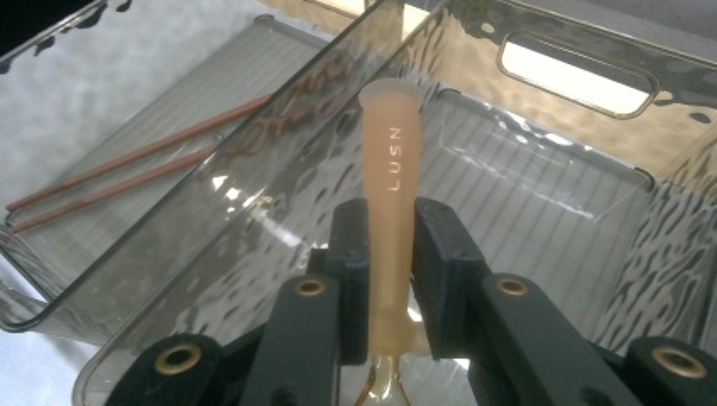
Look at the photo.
* **the spot at x=511, y=327 / the utensil at x=391, y=161 distance:** 0.047 m.
* **camera-to-utensil at x=391, y=161 distance:** 0.090 m.
* **direct distance the spot at x=144, y=141–the spot at x=619, y=205:** 0.318 m.
* **the spot at x=144, y=141 distance from viewpoint:** 0.264 m.
* **the spot at x=511, y=327 or the spot at x=197, y=235 in front:** The spot at x=511, y=327.
* **the spot at x=516, y=149 distance from lens:** 0.242 m.
* **3D dist the spot at x=569, y=151 to the spot at x=197, y=235:** 0.229 m.
